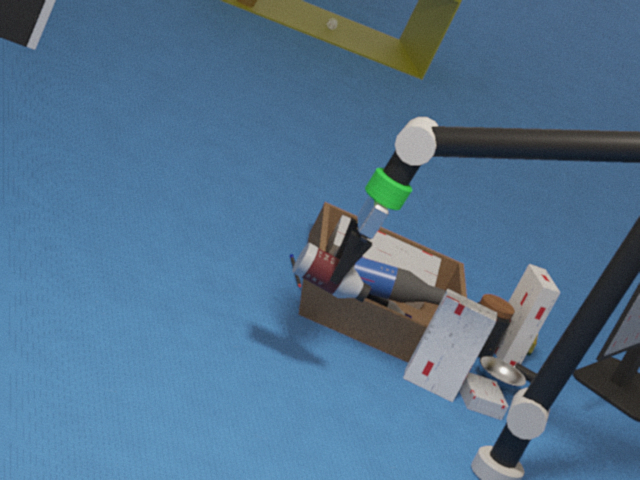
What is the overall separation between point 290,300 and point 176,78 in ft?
3.262

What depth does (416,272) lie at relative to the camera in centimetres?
336.5

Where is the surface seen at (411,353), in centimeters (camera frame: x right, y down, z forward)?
(16.1, 19.9, 315.7)

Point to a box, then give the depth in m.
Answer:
[483, 396], 3.101 m

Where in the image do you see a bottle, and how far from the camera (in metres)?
(322, 273), 2.839 metres

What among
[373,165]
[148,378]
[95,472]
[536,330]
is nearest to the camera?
[95,472]

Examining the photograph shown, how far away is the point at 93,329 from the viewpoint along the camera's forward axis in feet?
9.003

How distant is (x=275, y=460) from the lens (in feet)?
8.620

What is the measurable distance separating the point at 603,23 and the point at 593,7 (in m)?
0.236

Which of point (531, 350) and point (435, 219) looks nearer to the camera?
point (531, 350)

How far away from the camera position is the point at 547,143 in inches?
107.22

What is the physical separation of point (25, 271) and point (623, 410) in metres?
1.218

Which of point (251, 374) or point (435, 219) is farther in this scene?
point (435, 219)

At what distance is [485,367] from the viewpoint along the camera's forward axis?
10.743 feet

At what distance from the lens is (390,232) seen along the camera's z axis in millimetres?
3495

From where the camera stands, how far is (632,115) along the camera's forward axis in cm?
573.1

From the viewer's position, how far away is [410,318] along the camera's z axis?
314.3 cm

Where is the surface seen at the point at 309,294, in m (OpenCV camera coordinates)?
(-0.018, 0.095, 3.125)

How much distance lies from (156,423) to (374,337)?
0.673 meters
